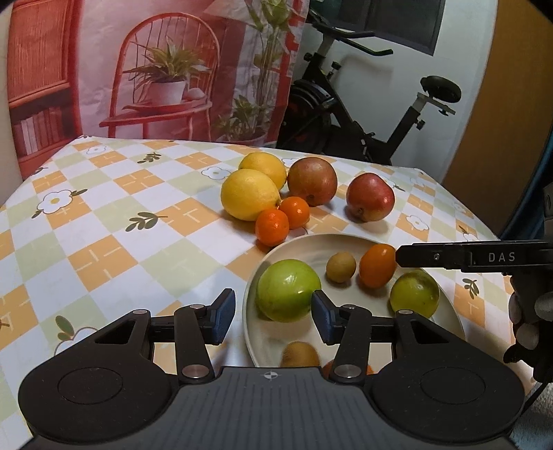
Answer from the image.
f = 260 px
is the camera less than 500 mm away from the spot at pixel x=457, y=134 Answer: No.
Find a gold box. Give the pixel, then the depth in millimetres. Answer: There isn't a gold box in this view.
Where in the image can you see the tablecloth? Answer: x=103, y=222
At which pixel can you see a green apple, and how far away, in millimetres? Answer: x=288, y=290, 154 mm
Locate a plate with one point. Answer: x=311, y=242
